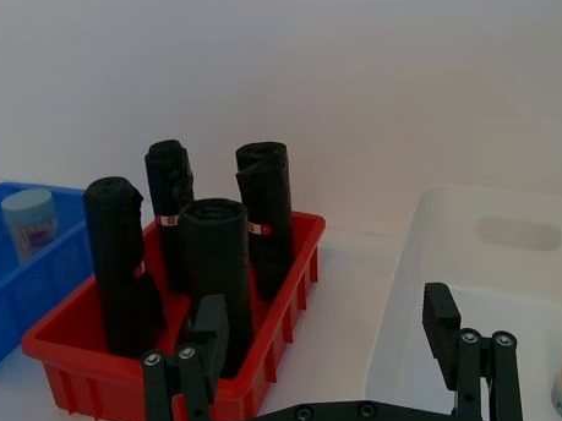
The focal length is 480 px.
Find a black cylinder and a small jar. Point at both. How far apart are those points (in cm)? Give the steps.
Black cylinder: at (213, 223), depth ≈ 32.4 cm
Small jar: at (28, 208), depth ≈ 51.3 cm
Gap in the image plane ≈ 23.9 cm
Depth gap = 51.3 - 32.4 = 18.9 cm
Straight-line distance = sqrt(gap in the image plane^2 + depth gap^2) = sqrt(23.9^2 + 18.9^2) = 30.5 cm
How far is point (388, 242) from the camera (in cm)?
59.8
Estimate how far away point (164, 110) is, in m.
0.640
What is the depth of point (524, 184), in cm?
53.8
